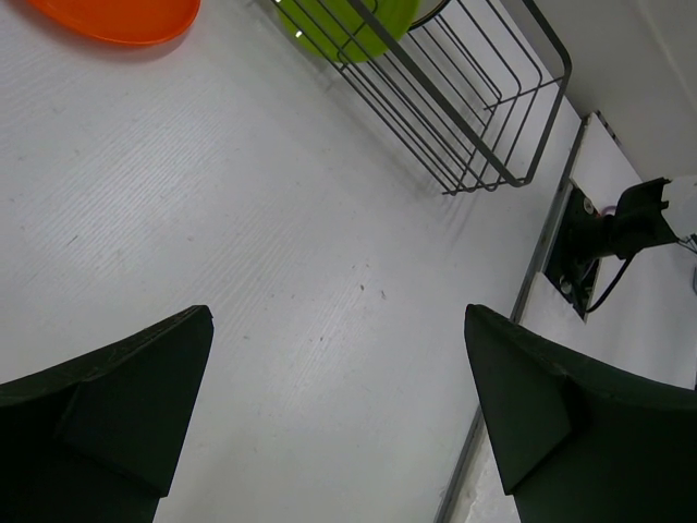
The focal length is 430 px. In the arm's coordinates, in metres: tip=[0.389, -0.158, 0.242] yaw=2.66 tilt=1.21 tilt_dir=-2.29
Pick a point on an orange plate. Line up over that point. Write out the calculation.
Orange plate: pixel (132, 22)
Where the gripper would land: (193, 349)
Error right in the picture ≈ -0.074 m
Error up in the picture ≈ 0.259 m
Picture right, in the arm's axes = (cos(yaw), sin(yaw)) = (cos(2.66), sin(2.66)) = (-0.886, 0.463)
Picture up, in the arm's axes = (-sin(yaw), cos(yaw)) = (-0.463, -0.886)
Move = error right × picture right + error up × picture up = -0.074 × (-0.886, 0.463) + 0.259 × (-0.463, -0.886) = (-0.054, -0.264) m
Goal = tip + move = (0.389, -0.158) + (-0.054, -0.264) = (0.335, -0.422) m
Distance to move = √((-0.054)² + (-0.264)²) = 0.269 m
Lined up before the move (within 0.02 m)? 0.269 ≥ 0.02, so no
